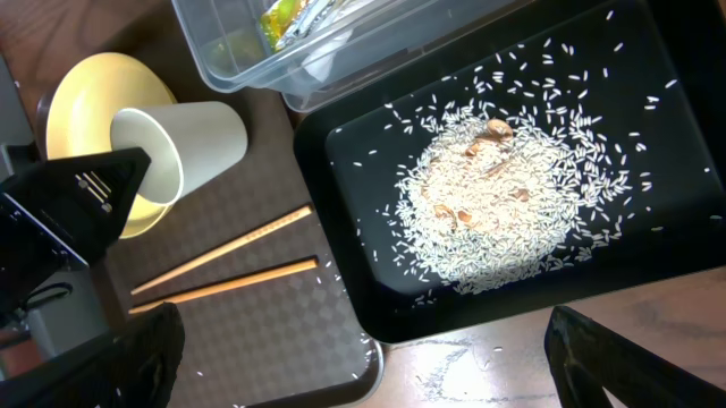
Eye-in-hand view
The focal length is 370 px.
Question: Turned upside down, would this picture show the cup on the gripper's left? Answer in JSON.
Answer: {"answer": "no"}

Question: Mirror this picture across its vertical midline: is the cup now left or right of centre? Answer in JSON.
Answer: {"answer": "right"}

